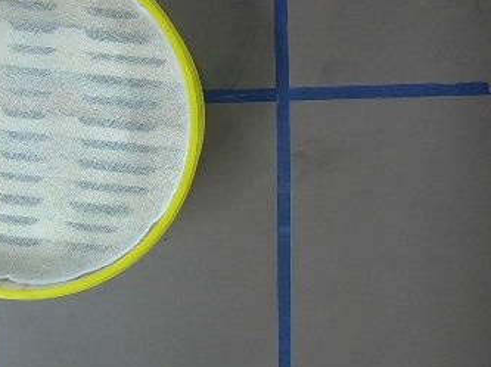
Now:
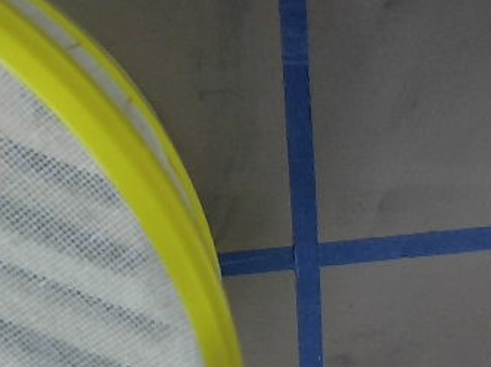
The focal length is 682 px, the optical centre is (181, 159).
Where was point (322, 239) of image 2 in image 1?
[291, 85]
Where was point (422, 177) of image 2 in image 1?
[345, 55]
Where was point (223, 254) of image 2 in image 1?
[239, 90]
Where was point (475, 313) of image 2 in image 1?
[374, 134]
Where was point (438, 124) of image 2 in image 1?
[353, 27]
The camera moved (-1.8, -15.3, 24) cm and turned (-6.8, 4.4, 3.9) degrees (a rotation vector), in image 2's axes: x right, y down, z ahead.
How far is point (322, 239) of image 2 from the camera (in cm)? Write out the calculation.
Same point in image 1: (291, 85)
Lens distortion: small
With the camera's turn undone = (291, 85) rotated by (6.8, -4.4, -3.9) degrees = (231, -3)
Parallax in y = -3 − 239 = -242 px
Pixels from centre = -3 − 159 = -162 px
Depth = (focal length × move down − pixels from centre × move ahead) ÷ parallax = (682 × (-15.3) − (-162) × 24) ÷ (-242) = (-10434.6 − (-3888)) ÷ (-242) = -6546.6 ÷ (-242) = 27.1 cm
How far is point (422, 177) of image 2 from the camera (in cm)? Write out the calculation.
Same point in image 1: (345, 55)
Lens distortion: small
With the camera's turn undone = (345, 55) rotated by (6.8, -4.4, -3.9) degrees = (284, -37)
Parallax in y = -37 − 177 = -214 px
Pixels from centre = -37 − 159 = -196 px
Depth = (focal length × move down − pixels from centre × move ahead) ÷ parallax = (682 × (-15.3) − (-196) × 24) ÷ (-214) = (-10434.6 − (-4704)) ÷ (-214) = -5730.6 ÷ (-214) = 26.8 cm
